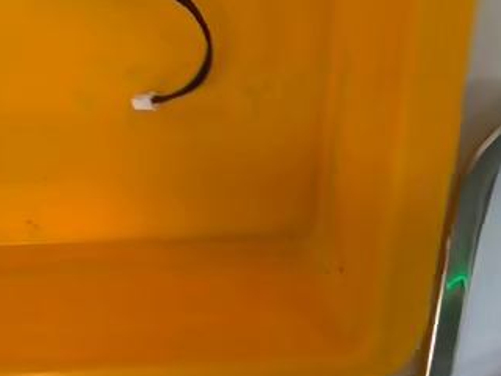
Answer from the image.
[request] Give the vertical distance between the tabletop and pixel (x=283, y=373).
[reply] 2.6 inches
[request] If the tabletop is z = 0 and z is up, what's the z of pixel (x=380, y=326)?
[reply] 2.6 inches
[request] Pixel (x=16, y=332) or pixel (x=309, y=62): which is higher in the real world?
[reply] Pixel (x=16, y=332)
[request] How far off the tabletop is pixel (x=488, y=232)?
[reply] 0.0 inches
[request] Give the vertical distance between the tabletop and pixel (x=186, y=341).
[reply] 2.1 inches
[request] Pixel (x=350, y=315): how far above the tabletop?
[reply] 2.0 inches
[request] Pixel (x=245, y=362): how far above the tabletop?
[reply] 2.5 inches
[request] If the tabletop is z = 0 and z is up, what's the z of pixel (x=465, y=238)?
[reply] 1.1 inches
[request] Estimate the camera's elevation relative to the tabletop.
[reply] 8.2 inches
